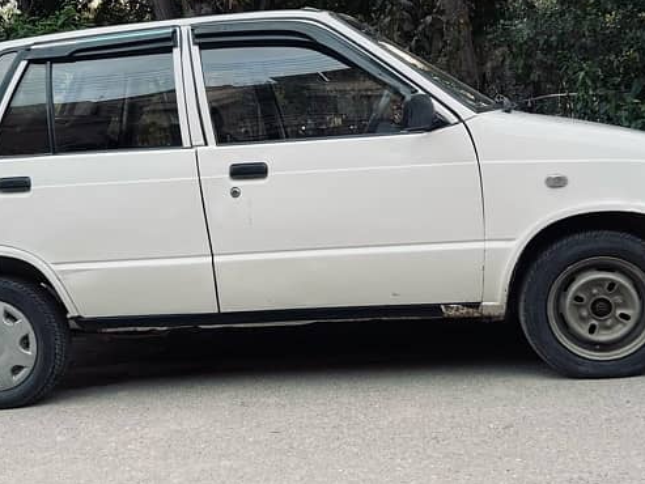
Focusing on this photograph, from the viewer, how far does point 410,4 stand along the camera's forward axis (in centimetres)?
1432

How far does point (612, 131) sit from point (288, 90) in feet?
5.30

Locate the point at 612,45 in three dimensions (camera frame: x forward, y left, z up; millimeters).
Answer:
(8038, -2712, 1841)

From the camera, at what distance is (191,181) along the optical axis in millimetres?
4287

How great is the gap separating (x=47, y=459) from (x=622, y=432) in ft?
8.08

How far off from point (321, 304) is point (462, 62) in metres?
7.29

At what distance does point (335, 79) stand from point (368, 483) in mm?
2003

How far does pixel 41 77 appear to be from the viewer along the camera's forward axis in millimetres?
4500

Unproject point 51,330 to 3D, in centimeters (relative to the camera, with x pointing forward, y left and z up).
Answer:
(451, 141, -46)

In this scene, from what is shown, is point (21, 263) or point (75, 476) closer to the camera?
point (75, 476)

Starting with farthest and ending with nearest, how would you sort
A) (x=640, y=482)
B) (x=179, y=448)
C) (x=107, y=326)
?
(x=107, y=326)
(x=179, y=448)
(x=640, y=482)

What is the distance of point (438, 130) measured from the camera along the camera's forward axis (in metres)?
4.17

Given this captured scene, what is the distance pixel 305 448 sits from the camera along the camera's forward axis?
3748 millimetres

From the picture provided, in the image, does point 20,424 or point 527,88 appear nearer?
point 20,424

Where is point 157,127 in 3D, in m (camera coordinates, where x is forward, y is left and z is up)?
(4.37, 0.84, 0.58)

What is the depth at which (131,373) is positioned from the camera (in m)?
5.23

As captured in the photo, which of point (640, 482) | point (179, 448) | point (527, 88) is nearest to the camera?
point (640, 482)

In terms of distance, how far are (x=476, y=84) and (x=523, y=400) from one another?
7773 millimetres

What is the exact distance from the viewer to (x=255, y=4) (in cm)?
1644

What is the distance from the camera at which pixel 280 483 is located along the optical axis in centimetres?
339

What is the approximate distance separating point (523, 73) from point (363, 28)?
492 centimetres

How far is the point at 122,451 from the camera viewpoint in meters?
3.87

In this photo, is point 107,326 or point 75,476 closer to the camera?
point 75,476
